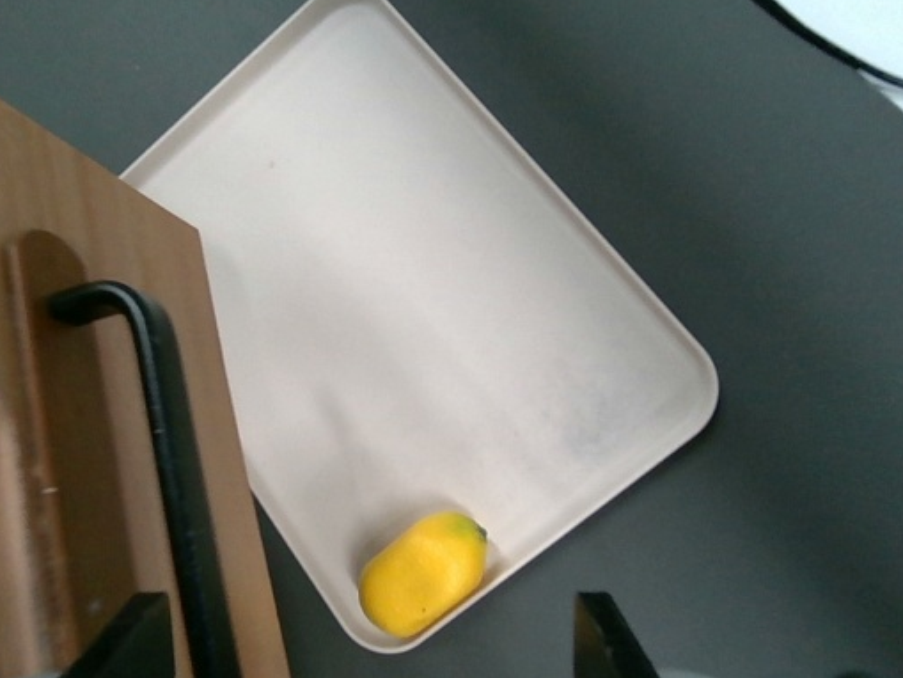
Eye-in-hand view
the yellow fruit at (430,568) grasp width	0.049 metres
